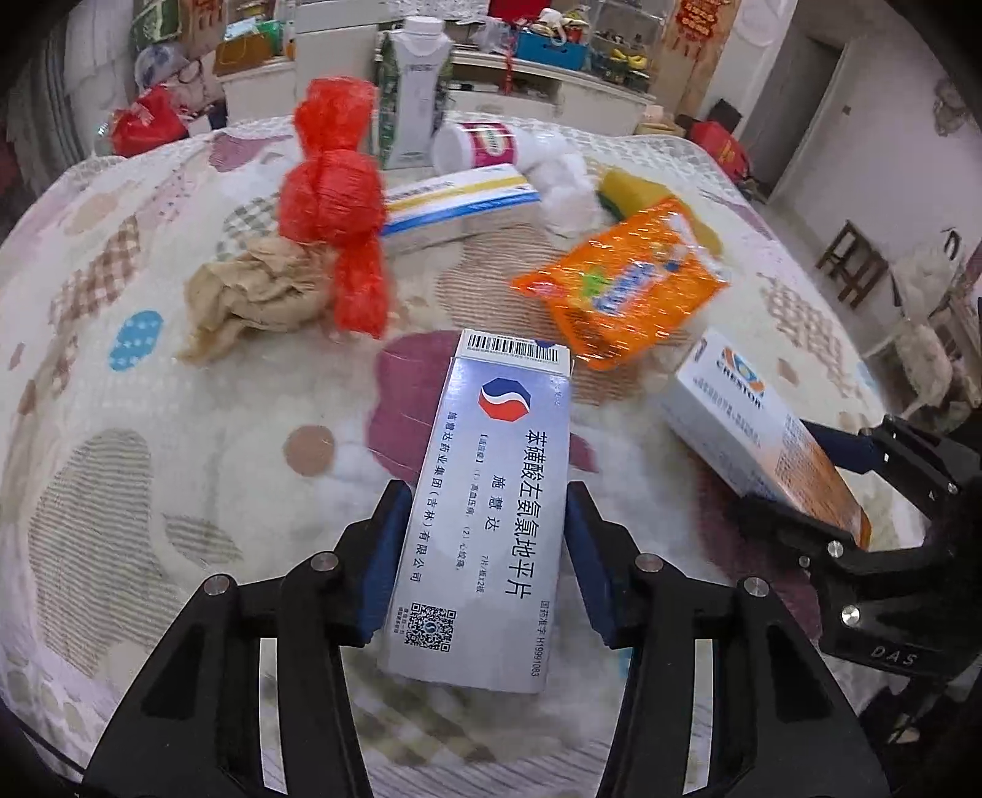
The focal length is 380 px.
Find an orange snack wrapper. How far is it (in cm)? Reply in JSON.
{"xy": [620, 282], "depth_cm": 18.4}
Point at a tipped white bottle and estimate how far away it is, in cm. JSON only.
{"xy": [485, 144], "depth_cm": 21.9}
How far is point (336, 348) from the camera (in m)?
0.155
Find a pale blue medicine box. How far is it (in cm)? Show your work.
Position in the image: (491, 509)
Edge pixels: (413, 502), (563, 520)
Size in the image = √((563 - 413)² + (520 - 502)²) = 151 px
Real size ≈ 4.4 cm
Depth = focal length × real size / size in the image = 380 × 4.4 / 151 = 11.1 cm
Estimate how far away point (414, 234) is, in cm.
18.1
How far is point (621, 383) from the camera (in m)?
0.168
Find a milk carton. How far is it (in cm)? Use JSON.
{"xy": [414, 92], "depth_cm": 20.1}
